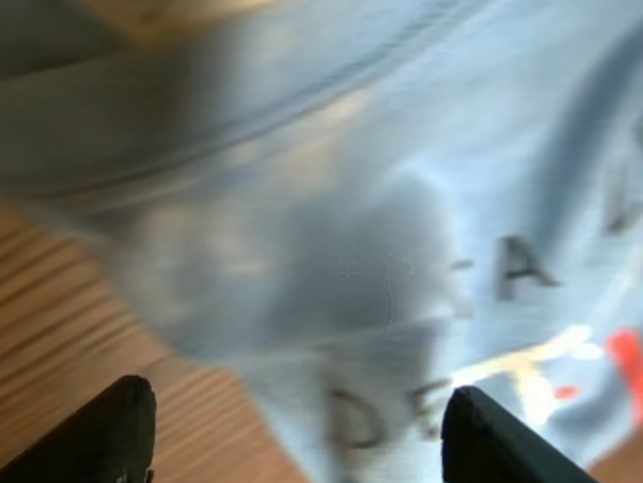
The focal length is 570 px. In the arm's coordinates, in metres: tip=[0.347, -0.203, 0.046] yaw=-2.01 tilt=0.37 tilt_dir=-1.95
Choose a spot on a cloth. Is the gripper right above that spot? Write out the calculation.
Cloth: at (436, 182)
Where the gripper would land: (220, 255)
Gap right in the image ~ 0.059 m
Gap up in the image ~ 0.011 m
Image right, in the arm's axes = (cos(yaw), sin(yaw)) = (cos(-2.01), sin(-2.01)) = (-0.425, -0.905)
Image up, in the arm's axes = (-sin(yaw), cos(yaw)) = (0.905, -0.425)
Move = gap right * image right + gap up * image up = 0.059 * (-0.425, -0.905) + 0.011 * (0.905, -0.425) = (-0.015, -0.058) m
New position = tip + move = (0.347, -0.203) + (-0.015, -0.058) = (0.332, -0.261) m
Distance to move = sqrt((-0.015)**2 + (-0.058)**2) = 0.060 m
Lined up (within 0.02 m)? 0.060 >= 0.02, so no
